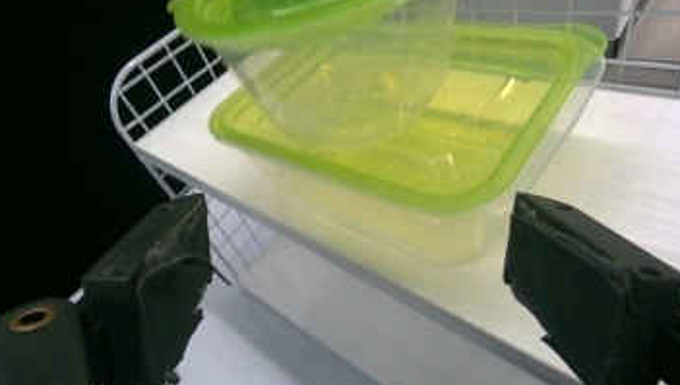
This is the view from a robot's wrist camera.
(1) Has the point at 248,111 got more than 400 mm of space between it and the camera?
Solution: Nope.
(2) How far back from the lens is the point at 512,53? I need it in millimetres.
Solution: Approximately 185 mm.
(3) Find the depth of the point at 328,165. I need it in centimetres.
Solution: It's about 15.9 cm away.
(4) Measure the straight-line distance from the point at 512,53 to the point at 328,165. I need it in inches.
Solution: That's roughly 3.8 in.
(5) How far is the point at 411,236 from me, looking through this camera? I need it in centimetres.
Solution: That's 18.5 cm.
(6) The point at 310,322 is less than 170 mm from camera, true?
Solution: Nope.
